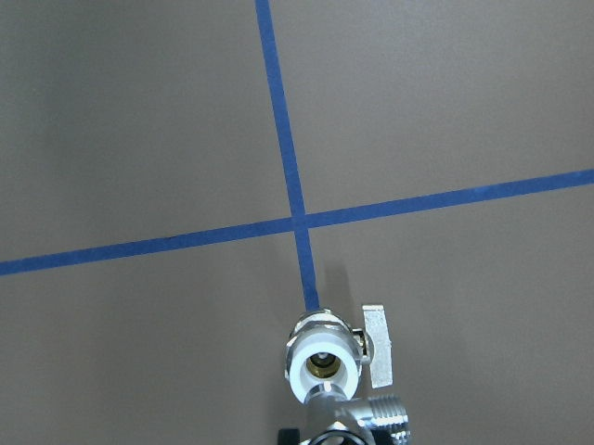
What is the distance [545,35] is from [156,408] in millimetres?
380

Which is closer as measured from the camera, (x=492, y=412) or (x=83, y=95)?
(x=492, y=412)

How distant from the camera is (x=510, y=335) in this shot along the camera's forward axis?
292mm

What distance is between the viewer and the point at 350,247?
301mm

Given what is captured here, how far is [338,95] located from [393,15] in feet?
0.223

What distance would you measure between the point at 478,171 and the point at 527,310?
0.101 metres

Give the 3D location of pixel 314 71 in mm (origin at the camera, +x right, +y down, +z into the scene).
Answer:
(12, -107, 306)

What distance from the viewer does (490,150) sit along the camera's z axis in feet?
0.969

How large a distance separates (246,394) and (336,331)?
12.5cm

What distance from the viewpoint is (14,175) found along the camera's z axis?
1.054 feet

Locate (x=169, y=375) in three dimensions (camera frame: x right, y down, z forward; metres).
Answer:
(-0.092, 0.112, 0.309)

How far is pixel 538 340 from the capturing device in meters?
0.290

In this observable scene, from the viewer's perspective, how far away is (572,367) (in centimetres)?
28.8

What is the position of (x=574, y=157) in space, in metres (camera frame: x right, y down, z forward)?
(0.189, -0.044, 0.291)

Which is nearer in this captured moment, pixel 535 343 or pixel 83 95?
pixel 535 343

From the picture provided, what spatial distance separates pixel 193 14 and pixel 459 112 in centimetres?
20.4

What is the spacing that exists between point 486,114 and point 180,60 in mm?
222

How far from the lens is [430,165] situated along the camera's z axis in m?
0.298

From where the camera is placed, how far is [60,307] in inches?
12.46

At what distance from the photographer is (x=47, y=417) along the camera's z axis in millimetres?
315
